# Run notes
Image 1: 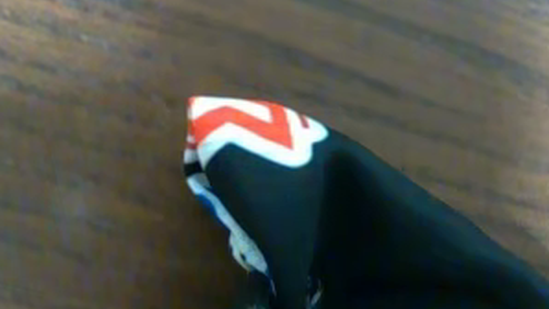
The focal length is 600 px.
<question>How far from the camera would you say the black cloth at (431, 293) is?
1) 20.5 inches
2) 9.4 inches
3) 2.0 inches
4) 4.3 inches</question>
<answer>4</answer>
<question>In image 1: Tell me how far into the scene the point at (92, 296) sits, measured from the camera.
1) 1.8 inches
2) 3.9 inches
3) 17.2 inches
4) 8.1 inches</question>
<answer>2</answer>
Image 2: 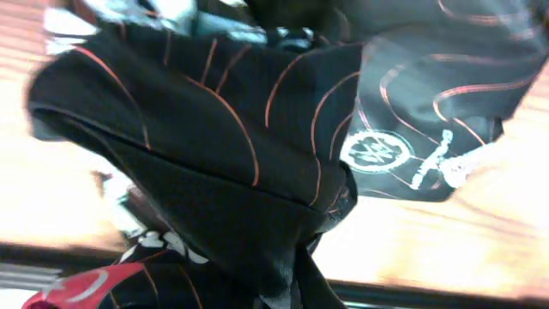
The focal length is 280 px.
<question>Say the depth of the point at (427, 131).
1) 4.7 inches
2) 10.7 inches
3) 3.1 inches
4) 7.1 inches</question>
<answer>4</answer>
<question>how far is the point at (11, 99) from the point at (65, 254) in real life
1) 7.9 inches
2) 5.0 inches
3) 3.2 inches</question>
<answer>1</answer>
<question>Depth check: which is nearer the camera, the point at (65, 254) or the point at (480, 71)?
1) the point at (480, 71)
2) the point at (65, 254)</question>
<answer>1</answer>
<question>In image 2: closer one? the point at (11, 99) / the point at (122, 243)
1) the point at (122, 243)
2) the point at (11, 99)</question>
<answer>2</answer>
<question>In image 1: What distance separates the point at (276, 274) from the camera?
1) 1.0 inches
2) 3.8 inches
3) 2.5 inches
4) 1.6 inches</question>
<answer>2</answer>
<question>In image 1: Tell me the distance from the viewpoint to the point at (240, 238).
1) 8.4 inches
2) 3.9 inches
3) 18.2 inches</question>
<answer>2</answer>
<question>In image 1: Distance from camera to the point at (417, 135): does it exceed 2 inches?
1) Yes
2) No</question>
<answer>1</answer>
